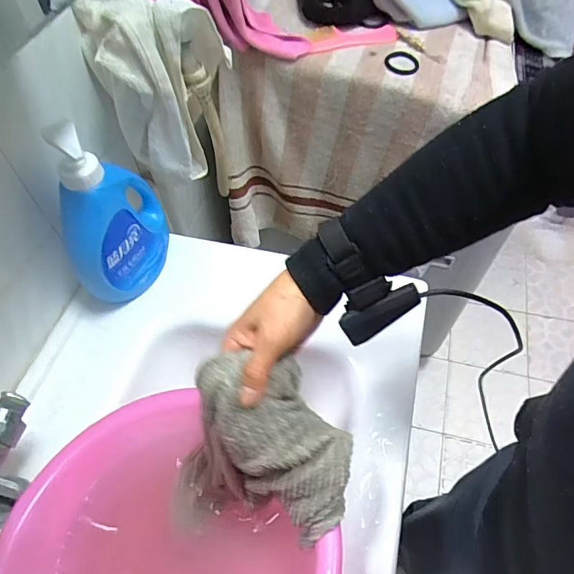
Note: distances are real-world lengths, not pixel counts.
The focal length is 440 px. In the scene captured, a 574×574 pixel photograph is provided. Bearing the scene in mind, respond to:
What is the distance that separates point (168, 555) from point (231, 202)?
0.60 meters

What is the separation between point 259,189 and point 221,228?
0.398 feet

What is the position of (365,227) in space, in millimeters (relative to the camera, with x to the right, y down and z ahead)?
(63, -47, 353)

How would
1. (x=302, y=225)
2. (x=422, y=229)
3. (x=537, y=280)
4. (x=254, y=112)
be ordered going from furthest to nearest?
(x=537, y=280) > (x=302, y=225) > (x=254, y=112) > (x=422, y=229)

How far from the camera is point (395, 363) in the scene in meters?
0.55

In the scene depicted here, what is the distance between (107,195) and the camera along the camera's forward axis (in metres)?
0.50

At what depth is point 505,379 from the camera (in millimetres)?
1392

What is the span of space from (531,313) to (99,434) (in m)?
1.52

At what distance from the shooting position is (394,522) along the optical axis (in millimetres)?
446

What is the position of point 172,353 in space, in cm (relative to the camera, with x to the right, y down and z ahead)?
(-16.1, 9.4, 61.6)

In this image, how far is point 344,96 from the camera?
0.72 meters

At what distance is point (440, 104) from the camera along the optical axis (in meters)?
0.69

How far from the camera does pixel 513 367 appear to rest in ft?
4.58

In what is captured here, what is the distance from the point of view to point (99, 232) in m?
0.52

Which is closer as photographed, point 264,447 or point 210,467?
point 264,447

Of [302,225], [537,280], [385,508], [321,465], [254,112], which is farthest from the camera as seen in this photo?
[537,280]

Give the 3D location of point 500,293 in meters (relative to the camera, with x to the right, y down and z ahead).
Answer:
(0.776, 0.024, 1.587)

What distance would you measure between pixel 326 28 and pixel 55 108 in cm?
44.4

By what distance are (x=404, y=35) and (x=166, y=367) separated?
679mm

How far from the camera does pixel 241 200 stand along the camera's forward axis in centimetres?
86.8

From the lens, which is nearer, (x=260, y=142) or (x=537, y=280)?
(x=260, y=142)

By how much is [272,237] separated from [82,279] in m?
0.48

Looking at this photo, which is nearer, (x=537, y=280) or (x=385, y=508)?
(x=385, y=508)
